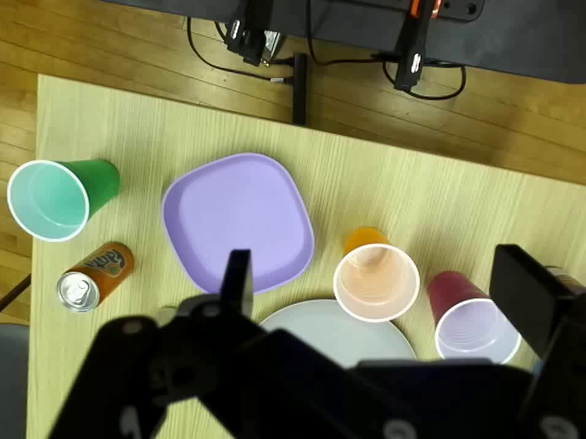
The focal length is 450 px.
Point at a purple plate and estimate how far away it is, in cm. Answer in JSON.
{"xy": [234, 208], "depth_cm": 59.9}
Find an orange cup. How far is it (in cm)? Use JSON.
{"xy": [375, 275], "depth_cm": 59.2}
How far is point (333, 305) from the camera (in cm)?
62.2
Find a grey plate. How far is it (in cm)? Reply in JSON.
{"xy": [350, 340], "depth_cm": 63.3}
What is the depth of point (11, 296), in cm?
111.0
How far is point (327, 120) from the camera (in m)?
1.282
